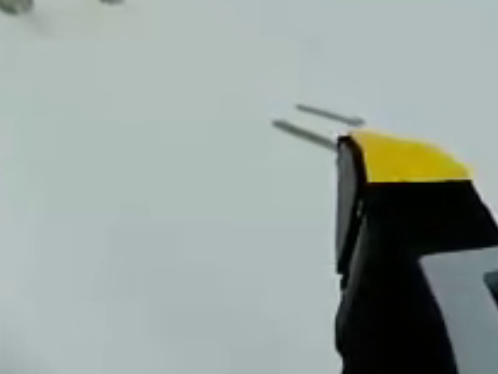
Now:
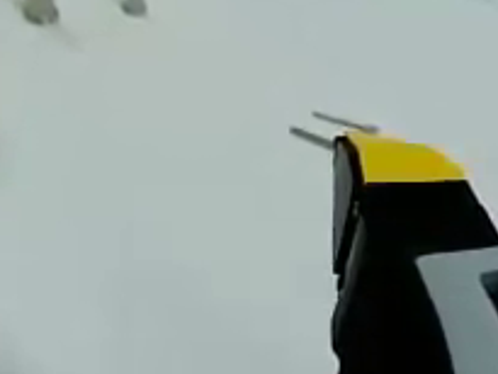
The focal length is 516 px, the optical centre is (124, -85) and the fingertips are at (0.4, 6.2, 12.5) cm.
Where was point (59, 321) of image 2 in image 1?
[47, 325]
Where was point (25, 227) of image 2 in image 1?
[8, 226]
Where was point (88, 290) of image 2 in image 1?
[75, 292]
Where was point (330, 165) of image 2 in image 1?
[333, 164]
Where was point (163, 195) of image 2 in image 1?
[146, 192]
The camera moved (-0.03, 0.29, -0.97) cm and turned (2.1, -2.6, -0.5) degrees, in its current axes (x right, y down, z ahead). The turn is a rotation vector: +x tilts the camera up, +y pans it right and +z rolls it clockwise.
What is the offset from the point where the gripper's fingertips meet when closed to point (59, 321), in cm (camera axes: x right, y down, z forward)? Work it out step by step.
In image 1: (47, 325)
Lens distortion: too large to triangulate
Depth ≈ 15.2 cm
Right of the camera ≈ -2.5 cm
Down from the camera ≈ 15.7 cm
From the fingertips = (right, down, depth) − fingertips = (-2.5, 15.7, 15.2) − (0.4, 6.2, 12.5) = (-2.9, 9.5, 2.7) cm
Would the fingertips close on that exact spot? no
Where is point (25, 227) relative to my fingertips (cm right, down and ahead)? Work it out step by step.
In image 1: (8, 226)
Lens distortion: too large to triangulate
Depth ≈ 19.7 cm
Right of the camera ≈ -4.4 cm
Down from the camera ≈ 14.0 cm
From the fingertips = (right, down, depth) − fingertips = (-4.4, 14.0, 19.7) − (0.4, 6.2, 12.5) = (-4.8, 7.8, 7.2) cm
Would the fingertips close on that exact spot? no
